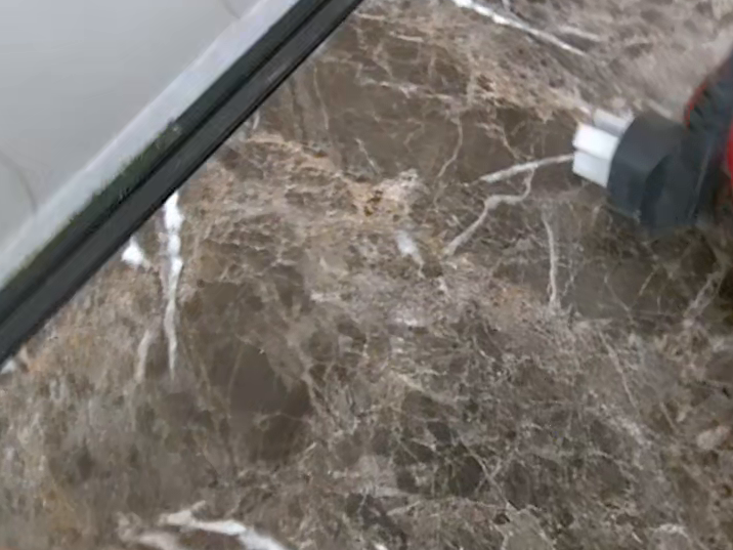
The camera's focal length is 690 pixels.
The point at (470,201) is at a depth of 0.268 m.
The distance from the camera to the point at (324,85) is 0.302 m.
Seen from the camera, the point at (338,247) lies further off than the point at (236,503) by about 0.039 m.
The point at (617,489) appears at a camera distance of 0.210 m.
